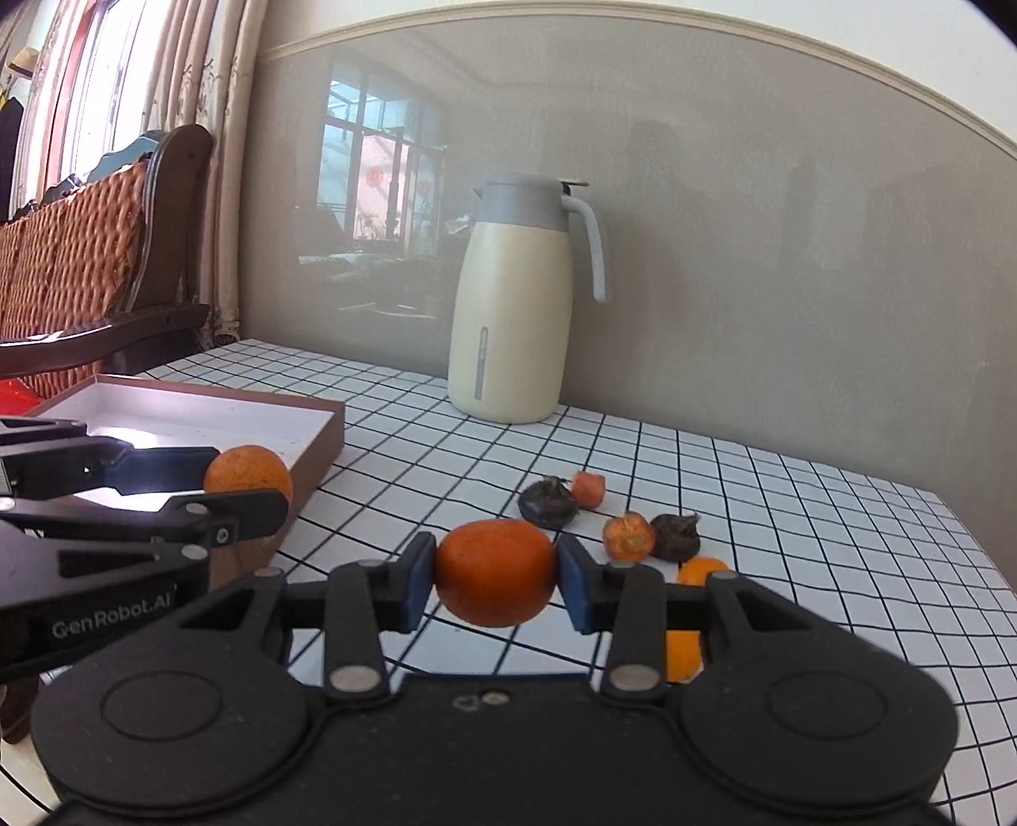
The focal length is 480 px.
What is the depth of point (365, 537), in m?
0.32
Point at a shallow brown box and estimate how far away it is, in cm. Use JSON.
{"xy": [139, 411], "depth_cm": 41.3}
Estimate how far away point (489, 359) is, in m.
0.50
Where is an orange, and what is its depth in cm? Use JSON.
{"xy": [496, 569], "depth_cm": 12.4}
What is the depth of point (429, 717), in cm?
5.0
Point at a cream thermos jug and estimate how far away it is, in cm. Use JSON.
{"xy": [513, 299], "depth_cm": 47.8}
